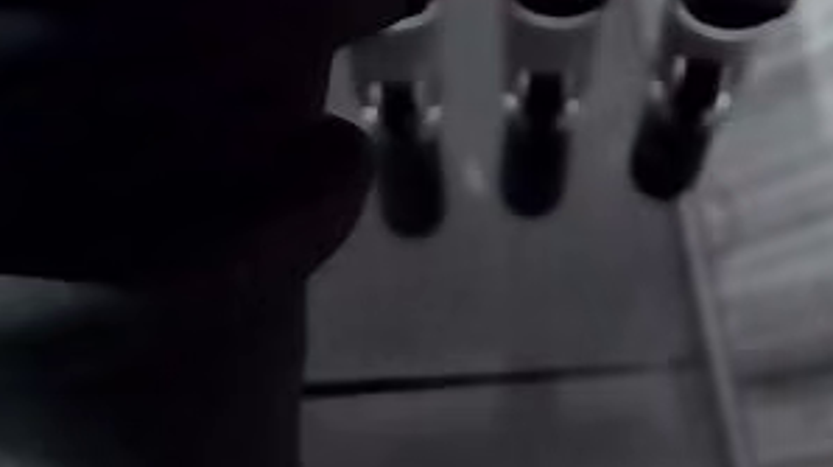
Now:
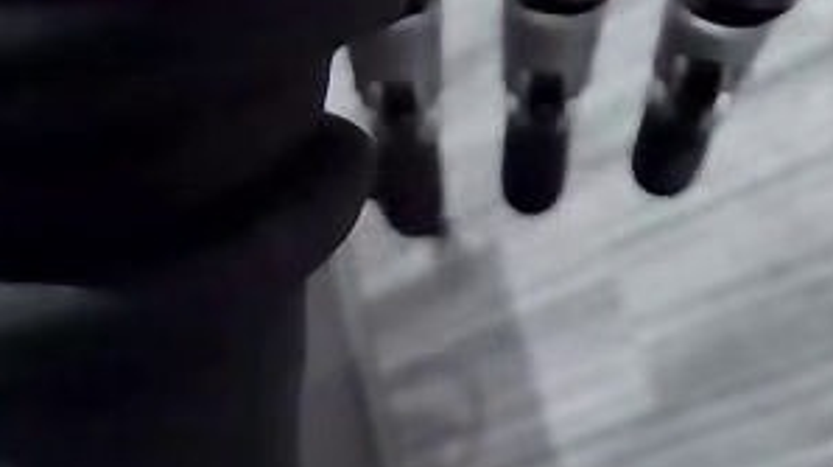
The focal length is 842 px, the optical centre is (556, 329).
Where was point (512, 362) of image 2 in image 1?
[799, 110]
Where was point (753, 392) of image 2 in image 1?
out of view
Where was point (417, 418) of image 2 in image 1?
hidden
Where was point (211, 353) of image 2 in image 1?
on the gripper
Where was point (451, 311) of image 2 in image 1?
hidden
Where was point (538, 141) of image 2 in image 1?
on the gripper
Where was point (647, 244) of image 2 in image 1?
out of view
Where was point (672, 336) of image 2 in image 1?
out of view
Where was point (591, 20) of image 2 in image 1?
on the gripper
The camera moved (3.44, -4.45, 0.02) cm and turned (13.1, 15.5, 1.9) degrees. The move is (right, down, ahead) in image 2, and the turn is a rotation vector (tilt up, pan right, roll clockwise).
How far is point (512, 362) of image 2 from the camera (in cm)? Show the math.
Same point in image 1: (799, 110)
Lens distortion: small
With the camera's turn undone = (799, 110) rotated by (-13.1, -15.5, -1.9) degrees = (556, 309)
Parallax in y = 309 - 362 = -53 px
Pixels from centre = 309 - 329 = -20 px
Depth = (focal length * move down - pixels from centre * move ahead) / parallax = (842 * (-4.45) - (-20) * 0.02) / (-53) = (-3746.9 - (-0.4)) / (-53) = -3746.5 / (-53) = 70.7 cm
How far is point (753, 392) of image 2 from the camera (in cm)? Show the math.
Same point in image 1: out of view, so can't triangulate
Depth by eye ≈ 61.1 cm
